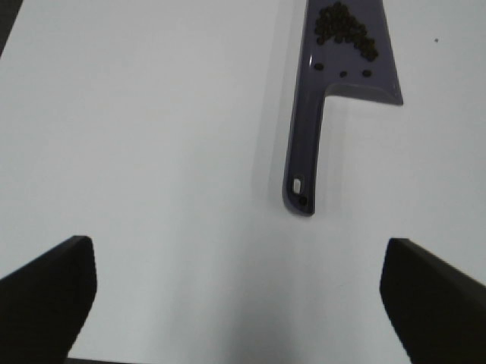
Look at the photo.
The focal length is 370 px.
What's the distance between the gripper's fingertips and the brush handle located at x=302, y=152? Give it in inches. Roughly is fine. About 10 inches
